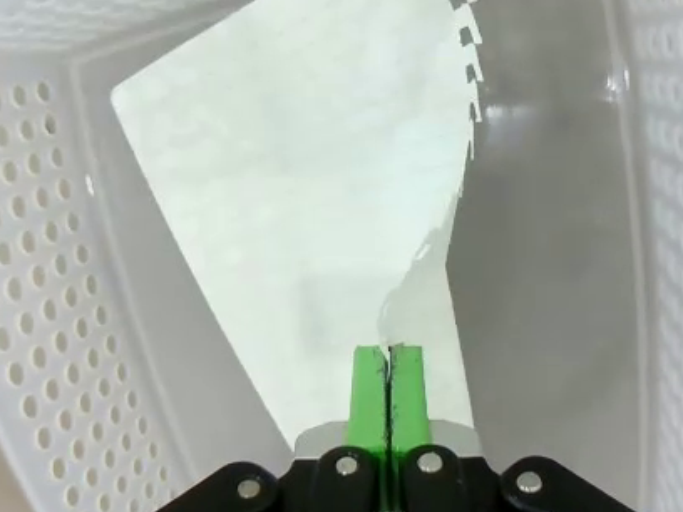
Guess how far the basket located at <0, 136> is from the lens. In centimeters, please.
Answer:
The depth is 17.6 cm.
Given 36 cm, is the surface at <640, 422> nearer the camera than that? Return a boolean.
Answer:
True
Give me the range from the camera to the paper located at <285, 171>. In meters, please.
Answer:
The camera is 0.182 m from the paper located at <285, 171>.
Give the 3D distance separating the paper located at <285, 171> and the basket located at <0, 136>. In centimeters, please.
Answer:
About 9.6 cm apart.
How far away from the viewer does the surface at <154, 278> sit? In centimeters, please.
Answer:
21.9 cm from the camera.
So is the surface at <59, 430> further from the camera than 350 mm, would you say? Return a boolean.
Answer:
False
